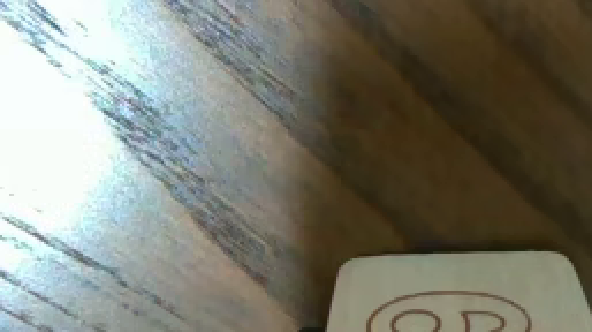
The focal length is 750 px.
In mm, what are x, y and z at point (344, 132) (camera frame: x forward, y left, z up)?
(91, -6, 4)

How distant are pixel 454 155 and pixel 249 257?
2.9 centimetres

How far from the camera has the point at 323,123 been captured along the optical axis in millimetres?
91

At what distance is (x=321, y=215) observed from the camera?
0.10m

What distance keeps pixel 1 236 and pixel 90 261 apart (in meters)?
0.01

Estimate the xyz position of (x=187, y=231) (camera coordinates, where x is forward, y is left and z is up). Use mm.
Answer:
(98, 13, -8)

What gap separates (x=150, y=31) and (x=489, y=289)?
49 mm

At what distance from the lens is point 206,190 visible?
0.10m

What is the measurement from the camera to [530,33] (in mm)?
84

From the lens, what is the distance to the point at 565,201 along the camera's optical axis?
0.09m

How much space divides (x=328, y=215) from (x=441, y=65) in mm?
24

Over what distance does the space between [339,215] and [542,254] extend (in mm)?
26

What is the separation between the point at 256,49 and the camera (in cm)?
8.8

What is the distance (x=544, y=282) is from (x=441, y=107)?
0.03 metres

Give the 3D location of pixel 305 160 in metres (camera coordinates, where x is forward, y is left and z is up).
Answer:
(0.093, -0.001, 0.001)

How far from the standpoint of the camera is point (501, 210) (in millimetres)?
94

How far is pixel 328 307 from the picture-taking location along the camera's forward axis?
0.10m

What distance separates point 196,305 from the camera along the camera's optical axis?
0.10 metres
